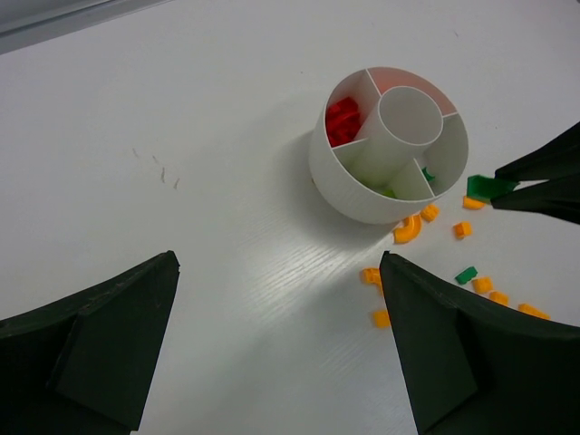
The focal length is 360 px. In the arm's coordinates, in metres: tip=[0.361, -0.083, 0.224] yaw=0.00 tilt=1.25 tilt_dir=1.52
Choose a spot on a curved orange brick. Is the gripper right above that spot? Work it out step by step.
Curved orange brick: at (410, 230)
Spot straight below the gripper: (255, 318)
Error right in the image ≈ 0.172 m
Error up in the image ≈ 0.096 m
Image right, in the arm's axes = (cos(yaw), sin(yaw)) = (cos(0.00), sin(0.00)) = (1.000, 0.000)
Image up, in the arm's axes = (-sin(yaw), cos(yaw)) = (0.000, 1.000)
Move = error right * image right + error up * image up = 0.172 * (1.000, 0.000) + 0.096 * (0.000, 1.000) = (0.172, 0.096) m
Target = tip + move = (0.361, -0.083) + (0.172, 0.096) = (0.533, 0.013) m
Length of the move = sqrt(0.172^2 + 0.096^2) = 0.197 m
Lined up (within 0.02 m)? 0.197 >= 0.02, so no
